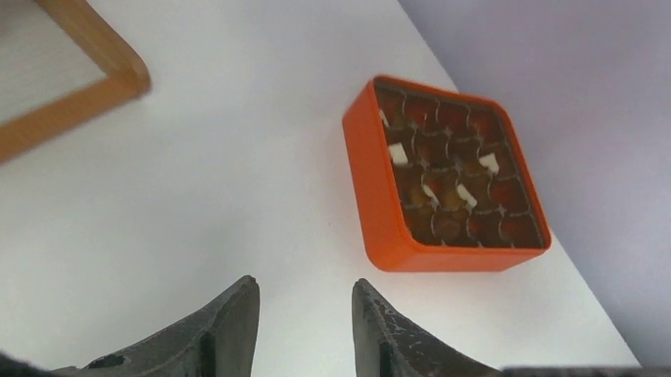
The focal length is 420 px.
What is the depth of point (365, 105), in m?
0.396
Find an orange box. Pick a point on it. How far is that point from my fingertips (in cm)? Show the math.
Where the fingertips would meet: pixel (303, 287), depth ≈ 14.9 cm
Orange box: pixel (448, 200), depth ≈ 39.3 cm
Ahead = object depth − fingertip depth = 39.3 − 14.9 = 24.4 cm
Right of the fingertips ≈ 12.4 cm
Down from the fingertips ≈ -5.2 cm
Distance = √(ahead² + right² + down²) = √(24.4² + 12.4² + (-5.2)²) = 27.9 cm
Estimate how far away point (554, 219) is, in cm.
55.9
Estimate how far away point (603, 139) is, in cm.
48.3
